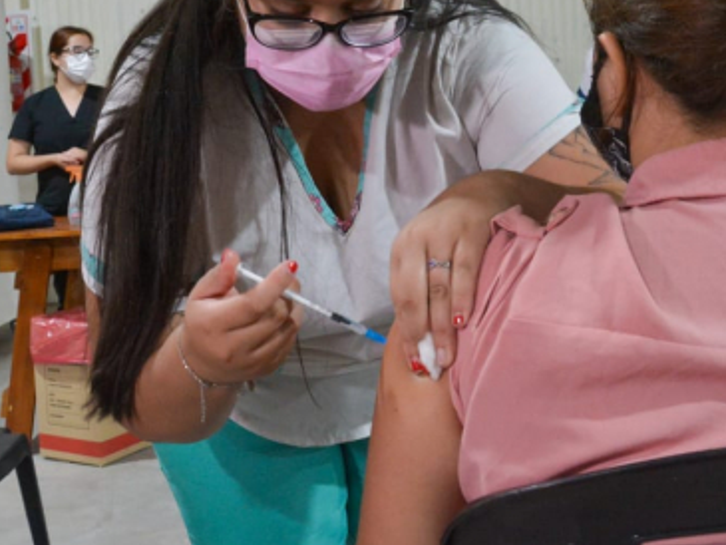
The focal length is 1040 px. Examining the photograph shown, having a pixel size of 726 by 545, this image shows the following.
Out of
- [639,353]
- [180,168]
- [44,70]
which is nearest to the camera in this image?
[639,353]

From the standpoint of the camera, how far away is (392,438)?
2.75 ft

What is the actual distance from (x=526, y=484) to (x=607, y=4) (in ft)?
1.27

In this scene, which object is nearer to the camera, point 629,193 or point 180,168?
point 629,193

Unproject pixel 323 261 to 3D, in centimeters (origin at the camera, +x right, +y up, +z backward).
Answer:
(-4, 1, -113)

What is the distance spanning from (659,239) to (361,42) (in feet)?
1.30

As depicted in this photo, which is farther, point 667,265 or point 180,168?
point 180,168

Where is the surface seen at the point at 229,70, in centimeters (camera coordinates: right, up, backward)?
(-14, 22, -111)

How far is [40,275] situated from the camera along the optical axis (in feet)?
12.2

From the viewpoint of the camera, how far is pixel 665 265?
0.75m

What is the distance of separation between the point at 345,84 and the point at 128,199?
0.25 meters

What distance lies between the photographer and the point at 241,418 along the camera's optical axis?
1203 mm

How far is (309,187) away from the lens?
1.13 meters

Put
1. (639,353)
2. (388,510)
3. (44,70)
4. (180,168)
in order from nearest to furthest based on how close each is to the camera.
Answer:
(639,353) < (388,510) < (180,168) < (44,70)

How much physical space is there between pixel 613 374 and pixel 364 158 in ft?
1.63

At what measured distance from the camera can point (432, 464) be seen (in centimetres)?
82

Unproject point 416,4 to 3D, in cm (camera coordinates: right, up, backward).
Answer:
(6, 30, -114)

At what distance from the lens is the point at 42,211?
12.7ft

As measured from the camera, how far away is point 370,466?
854 mm

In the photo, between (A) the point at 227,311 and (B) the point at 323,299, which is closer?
(A) the point at 227,311

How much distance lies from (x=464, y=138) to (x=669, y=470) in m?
0.58

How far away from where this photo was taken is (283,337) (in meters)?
0.94

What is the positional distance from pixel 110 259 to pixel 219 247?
131 mm
